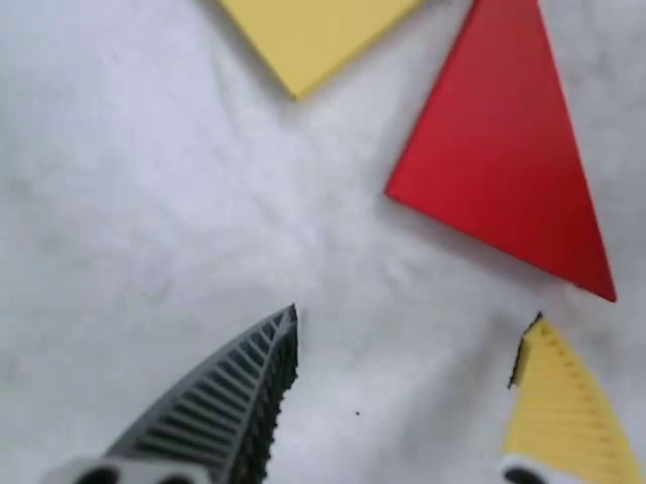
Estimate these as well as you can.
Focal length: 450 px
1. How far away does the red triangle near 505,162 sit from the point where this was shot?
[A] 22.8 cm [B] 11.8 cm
[B]
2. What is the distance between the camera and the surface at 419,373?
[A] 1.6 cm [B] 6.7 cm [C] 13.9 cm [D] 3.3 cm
[C]
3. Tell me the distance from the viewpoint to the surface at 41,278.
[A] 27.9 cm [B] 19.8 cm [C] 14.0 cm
[C]
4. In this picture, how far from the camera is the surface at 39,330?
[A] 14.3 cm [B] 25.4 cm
[A]
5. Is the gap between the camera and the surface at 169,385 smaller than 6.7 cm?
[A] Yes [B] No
[B]
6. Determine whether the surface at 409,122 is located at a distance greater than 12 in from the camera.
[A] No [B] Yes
[A]
